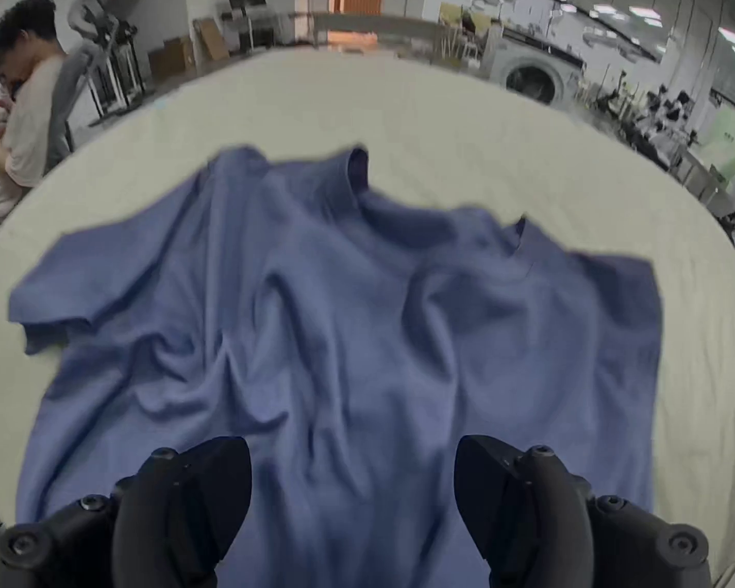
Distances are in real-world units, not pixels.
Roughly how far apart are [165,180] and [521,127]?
0.577 meters

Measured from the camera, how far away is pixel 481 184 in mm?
282

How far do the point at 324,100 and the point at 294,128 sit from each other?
0.127 m

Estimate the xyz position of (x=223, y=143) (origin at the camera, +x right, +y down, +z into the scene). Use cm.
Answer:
(-16.4, -17.8, 28.4)

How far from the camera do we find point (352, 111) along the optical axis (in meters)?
0.366

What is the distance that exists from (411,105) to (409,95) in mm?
74

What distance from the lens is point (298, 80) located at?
0.471 metres

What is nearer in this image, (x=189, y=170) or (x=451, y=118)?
(x=189, y=170)

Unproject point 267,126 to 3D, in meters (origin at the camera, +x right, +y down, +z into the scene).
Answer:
(-0.122, -0.212, 0.315)

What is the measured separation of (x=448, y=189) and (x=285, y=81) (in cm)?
43.9

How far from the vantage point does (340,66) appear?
1.898ft

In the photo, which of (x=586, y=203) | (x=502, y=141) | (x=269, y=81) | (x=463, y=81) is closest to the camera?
(x=586, y=203)

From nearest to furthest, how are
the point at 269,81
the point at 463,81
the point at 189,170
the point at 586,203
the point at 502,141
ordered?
the point at 189,170, the point at 586,203, the point at 502,141, the point at 269,81, the point at 463,81

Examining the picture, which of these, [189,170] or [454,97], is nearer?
[189,170]

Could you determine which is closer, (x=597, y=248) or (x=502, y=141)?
(x=597, y=248)

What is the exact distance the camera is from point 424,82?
55.1cm

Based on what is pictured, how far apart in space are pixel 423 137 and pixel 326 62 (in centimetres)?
52.3

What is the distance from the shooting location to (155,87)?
264.3 cm

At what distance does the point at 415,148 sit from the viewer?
1.016 feet

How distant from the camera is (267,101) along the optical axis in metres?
0.376

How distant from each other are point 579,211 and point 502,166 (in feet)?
0.364

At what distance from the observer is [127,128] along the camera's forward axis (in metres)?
0.328

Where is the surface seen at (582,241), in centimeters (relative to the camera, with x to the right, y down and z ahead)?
(22.8, -5.8, 25.5)
